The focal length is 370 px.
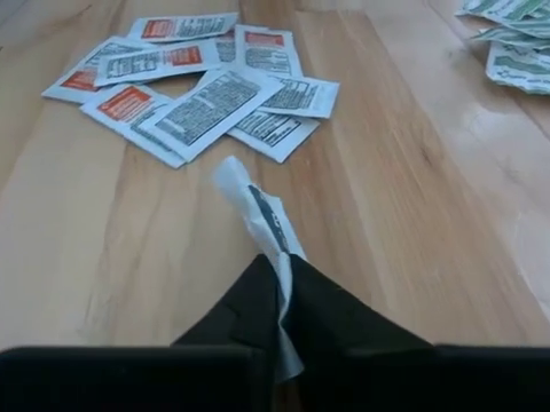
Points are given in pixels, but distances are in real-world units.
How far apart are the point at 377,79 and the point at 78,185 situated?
0.146 meters

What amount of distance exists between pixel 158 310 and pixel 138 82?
0.119 metres

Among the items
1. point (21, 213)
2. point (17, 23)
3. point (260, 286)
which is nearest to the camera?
point (260, 286)

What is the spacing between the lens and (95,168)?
14.1cm

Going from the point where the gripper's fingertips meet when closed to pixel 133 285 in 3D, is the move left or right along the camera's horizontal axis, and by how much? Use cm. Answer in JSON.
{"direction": "left", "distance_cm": 4.4}

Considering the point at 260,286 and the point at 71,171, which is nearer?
the point at 260,286

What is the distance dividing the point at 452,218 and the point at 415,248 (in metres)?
0.020

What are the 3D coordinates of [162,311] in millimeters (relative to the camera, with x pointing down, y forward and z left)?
(31, 105, 33)

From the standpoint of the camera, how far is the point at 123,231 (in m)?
0.123

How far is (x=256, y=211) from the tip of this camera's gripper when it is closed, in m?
0.020

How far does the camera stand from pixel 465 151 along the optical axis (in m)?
0.155

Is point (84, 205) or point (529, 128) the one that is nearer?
point (84, 205)

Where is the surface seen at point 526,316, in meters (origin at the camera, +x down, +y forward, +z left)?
(0.031, 0.110, -0.071)

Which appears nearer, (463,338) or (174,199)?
(463,338)

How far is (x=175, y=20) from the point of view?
0.224 metres

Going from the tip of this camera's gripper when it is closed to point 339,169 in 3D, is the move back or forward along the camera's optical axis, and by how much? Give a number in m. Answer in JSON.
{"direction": "forward", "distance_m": 0.036}

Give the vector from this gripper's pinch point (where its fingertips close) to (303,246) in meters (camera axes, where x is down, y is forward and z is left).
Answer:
(-0.007, 0.012, -0.008)

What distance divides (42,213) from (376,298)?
0.116m

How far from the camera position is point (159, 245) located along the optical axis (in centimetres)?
11.9

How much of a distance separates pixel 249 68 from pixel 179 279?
0.383ft

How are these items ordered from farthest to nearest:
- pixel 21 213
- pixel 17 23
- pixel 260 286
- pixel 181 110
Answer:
pixel 17 23 → pixel 181 110 → pixel 21 213 → pixel 260 286

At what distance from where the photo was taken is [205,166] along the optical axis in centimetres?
14.4

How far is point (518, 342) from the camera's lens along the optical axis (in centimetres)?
10.5

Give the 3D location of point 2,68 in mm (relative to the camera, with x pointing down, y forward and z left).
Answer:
(-75, 187, 147)

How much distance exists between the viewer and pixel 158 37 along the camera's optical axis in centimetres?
21.0

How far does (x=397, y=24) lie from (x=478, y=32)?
0.046m

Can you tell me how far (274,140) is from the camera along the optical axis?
0.154 meters
